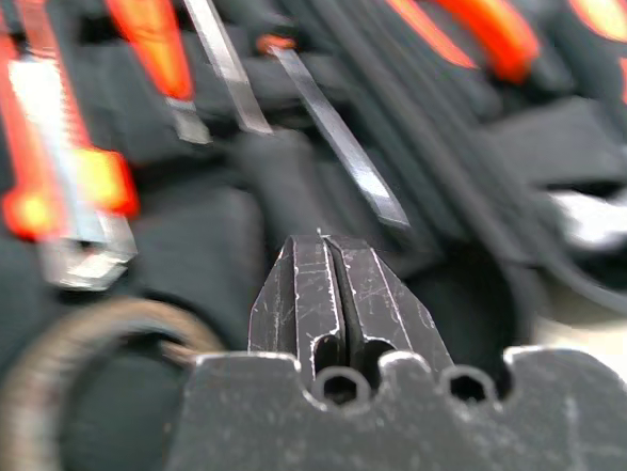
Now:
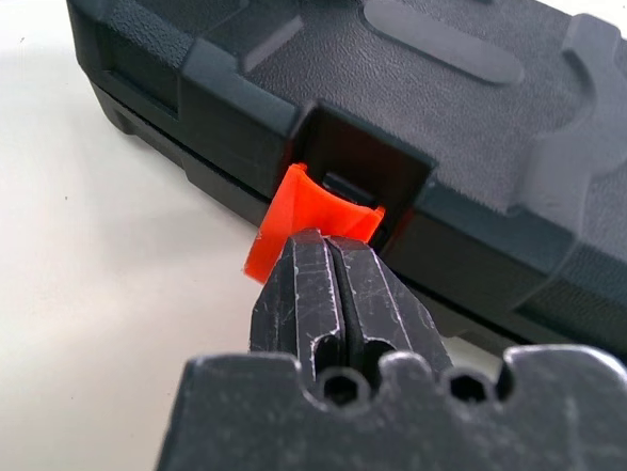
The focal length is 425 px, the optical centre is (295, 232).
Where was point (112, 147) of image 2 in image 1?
hidden
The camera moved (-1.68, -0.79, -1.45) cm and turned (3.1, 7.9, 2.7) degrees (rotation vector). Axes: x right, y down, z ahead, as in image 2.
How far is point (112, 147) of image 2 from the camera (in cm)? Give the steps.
In image 1: hidden, so can't triangulate
Estimated depth ≈ 17.2 cm
